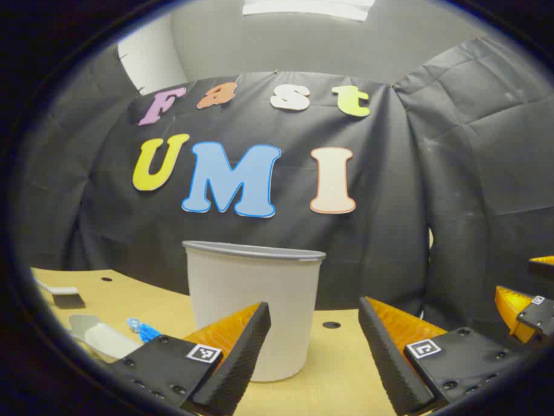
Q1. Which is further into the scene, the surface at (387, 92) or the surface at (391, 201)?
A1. The surface at (387, 92) is deeper.

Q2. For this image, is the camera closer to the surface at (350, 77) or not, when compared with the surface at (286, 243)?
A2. No

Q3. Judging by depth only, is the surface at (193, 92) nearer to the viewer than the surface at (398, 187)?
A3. No

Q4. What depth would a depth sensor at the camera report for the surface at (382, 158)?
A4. The camera is 791 mm from the surface at (382, 158).

